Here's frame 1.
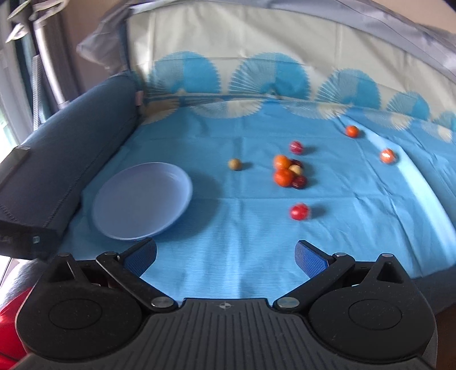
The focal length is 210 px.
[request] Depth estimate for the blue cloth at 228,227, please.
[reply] 13.4 inches.
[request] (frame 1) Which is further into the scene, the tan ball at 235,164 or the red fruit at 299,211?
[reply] The tan ball.
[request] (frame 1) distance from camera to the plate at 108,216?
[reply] 13.7 inches.
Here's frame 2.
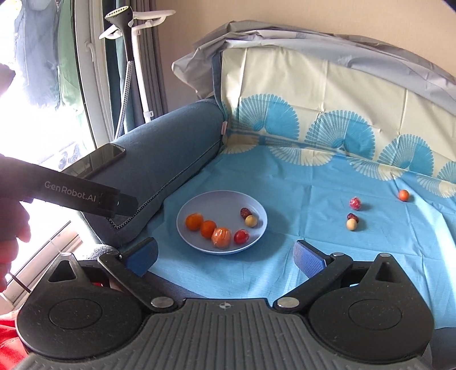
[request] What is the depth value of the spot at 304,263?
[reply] 4.4 inches.
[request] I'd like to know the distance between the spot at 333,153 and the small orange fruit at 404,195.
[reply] 11.9 inches.
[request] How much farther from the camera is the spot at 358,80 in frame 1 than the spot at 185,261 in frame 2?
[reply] 6.9 inches.
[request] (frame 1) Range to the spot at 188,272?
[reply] 11.2 inches.
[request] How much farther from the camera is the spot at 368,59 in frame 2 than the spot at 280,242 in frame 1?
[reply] 7.5 inches.
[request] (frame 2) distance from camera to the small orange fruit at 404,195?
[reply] 18.9 inches.
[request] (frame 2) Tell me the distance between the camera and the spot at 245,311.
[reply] 2.1 inches.
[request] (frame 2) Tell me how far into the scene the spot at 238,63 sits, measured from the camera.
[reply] 28.1 inches.
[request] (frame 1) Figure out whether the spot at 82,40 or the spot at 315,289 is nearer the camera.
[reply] The spot at 315,289.
